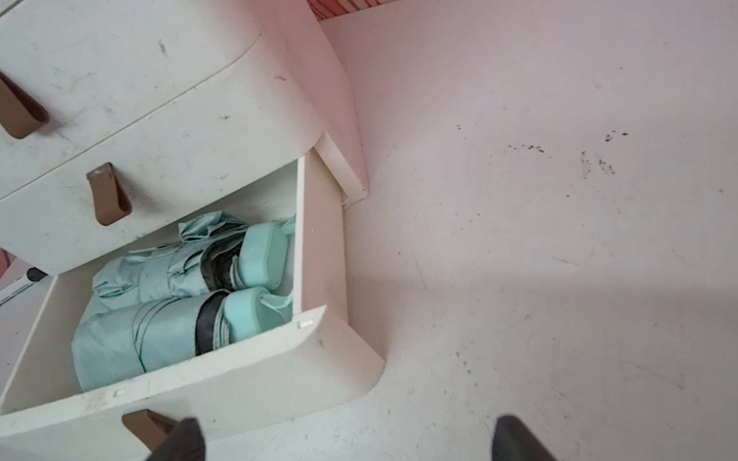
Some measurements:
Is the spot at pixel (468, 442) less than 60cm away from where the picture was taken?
yes
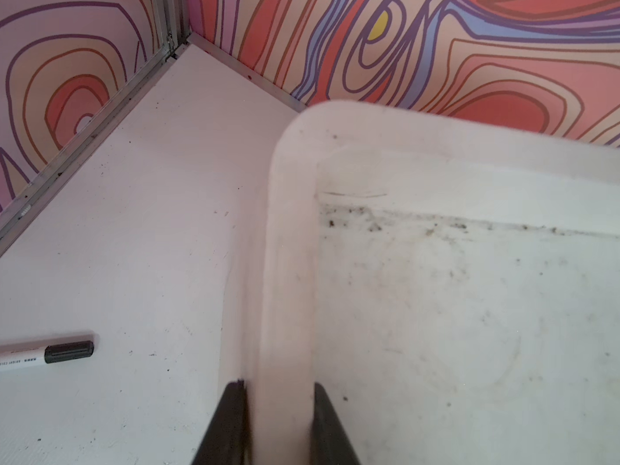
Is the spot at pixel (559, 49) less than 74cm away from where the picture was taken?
yes
